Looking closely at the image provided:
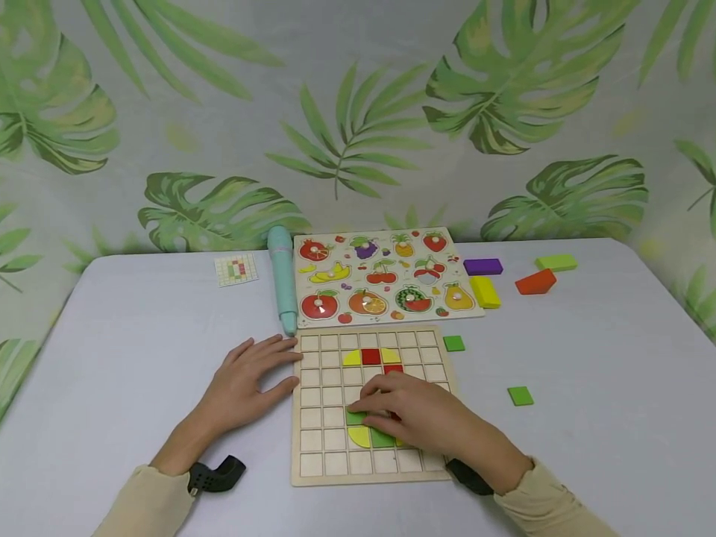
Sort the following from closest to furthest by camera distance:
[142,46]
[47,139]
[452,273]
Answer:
[142,46]
[47,139]
[452,273]

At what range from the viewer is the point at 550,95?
487mm

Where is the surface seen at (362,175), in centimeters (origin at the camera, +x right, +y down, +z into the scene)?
(0.7, -16.5, 58.0)

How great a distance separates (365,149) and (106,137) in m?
0.358

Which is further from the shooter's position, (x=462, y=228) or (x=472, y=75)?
(x=462, y=228)

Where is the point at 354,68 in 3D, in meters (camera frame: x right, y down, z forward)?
(-0.004, -0.261, 0.427)

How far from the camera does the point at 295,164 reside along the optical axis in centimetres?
53.7

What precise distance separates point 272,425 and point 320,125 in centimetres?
44.1

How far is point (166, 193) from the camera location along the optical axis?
54.8cm

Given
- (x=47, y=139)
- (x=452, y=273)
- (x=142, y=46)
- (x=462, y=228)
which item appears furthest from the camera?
(x=462, y=228)

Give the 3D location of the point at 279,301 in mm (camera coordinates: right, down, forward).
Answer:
(-123, 58, 556)

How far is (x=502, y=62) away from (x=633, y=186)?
15.11 inches

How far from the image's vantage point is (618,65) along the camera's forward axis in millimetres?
461

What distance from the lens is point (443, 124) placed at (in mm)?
512

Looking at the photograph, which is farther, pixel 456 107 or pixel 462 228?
pixel 462 228

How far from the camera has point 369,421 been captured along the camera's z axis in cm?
44.4

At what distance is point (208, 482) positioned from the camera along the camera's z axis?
1.232ft

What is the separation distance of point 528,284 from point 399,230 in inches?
9.65

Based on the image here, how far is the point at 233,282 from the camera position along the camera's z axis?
0.609 meters

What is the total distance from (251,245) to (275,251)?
73 millimetres

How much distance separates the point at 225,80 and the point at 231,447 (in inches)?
19.18

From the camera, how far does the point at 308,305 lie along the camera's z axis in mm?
578

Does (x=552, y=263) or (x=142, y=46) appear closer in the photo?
(x=142, y=46)
